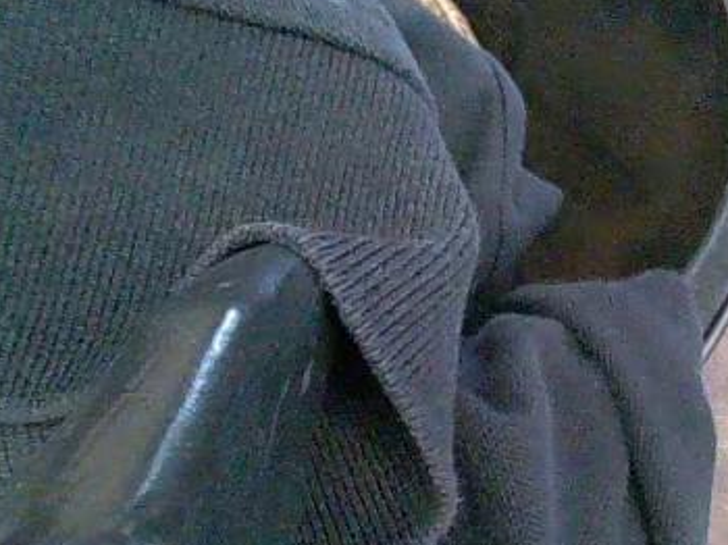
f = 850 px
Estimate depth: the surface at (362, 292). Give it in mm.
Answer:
Roughly 89 millimeters
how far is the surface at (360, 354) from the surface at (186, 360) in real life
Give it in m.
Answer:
Roughly 0.026 meters
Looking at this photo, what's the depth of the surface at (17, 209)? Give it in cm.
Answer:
Roughly 10.3 centimeters
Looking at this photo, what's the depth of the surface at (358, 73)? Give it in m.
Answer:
Roughly 0.115 meters
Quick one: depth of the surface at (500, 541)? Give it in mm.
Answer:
Roughly 114 millimeters
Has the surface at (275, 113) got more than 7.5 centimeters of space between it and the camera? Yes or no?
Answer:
Yes
